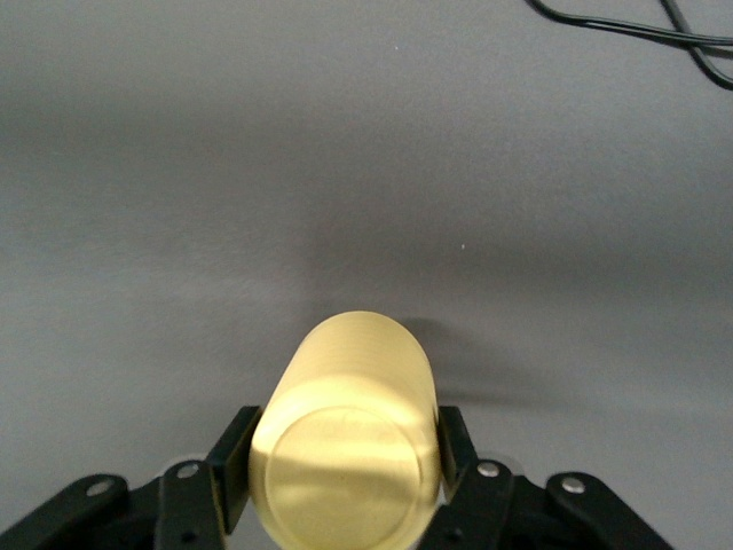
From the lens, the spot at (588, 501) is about 0.10 metres away.
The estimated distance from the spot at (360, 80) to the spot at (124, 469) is 0.26 metres.
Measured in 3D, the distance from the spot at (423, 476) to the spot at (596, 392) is 0.16 metres.
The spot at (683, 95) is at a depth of 0.23 metres.
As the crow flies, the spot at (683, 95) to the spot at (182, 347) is 0.31 metres.
